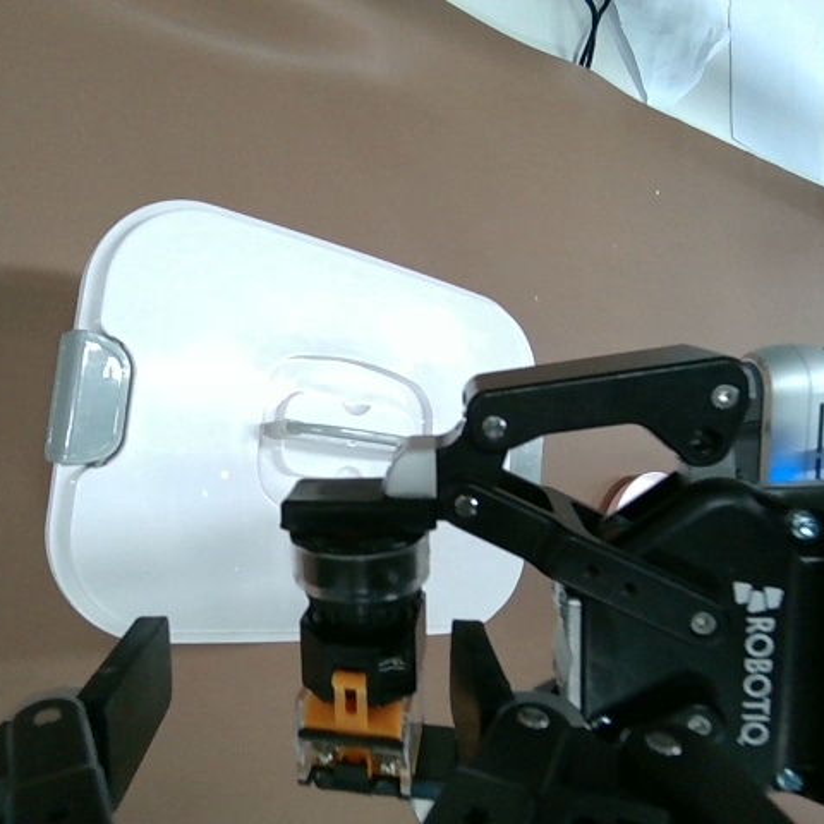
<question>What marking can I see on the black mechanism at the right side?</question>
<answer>It has the word ROBOTIQ and a small logo in white.</answer>
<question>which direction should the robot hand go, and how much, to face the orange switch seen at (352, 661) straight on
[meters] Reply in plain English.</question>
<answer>0.011 metres to the right and 0.005 metres up, then it's aligned.</answer>
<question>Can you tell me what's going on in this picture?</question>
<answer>Black robot gripper parts and a small black-and-orange device are seen above a white lid with a grey clip, on a brown surface.</answer>
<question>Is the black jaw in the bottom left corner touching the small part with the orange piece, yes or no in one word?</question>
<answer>No</answer>
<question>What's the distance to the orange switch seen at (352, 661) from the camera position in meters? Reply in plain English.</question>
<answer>Maybe 0.159 metres.</answer>
